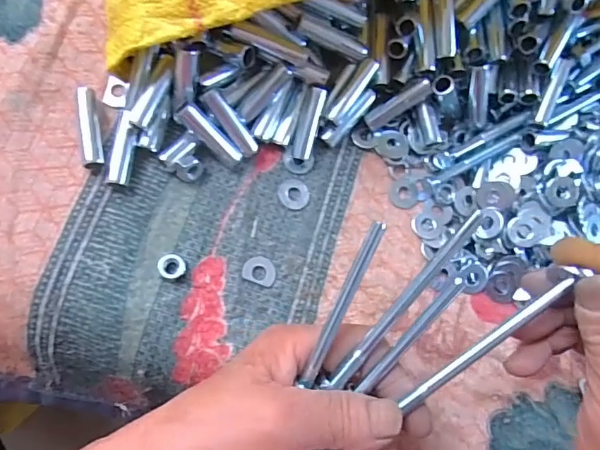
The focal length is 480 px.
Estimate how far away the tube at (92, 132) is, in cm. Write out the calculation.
Endpoints: (85, 86), (93, 167)
Real span ≈ 4.3 cm
Apparent span = √((93 − 85)² + (167 − 86)²) = 81 px
Distance from the camera = focal length × real span / apparent span = 480 × 4.3 / 81 = 25.5 cm
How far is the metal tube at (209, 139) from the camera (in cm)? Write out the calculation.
Endpoints: (181, 108), (240, 161)
Real span ≈ 4.4 cm
Apparent span = √((240 − 181)² + (161 − 108)²) = 79 px
Distance from the camera = focal length × real span / apparent span = 480 × 4.4 / 79 = 26.7 cm
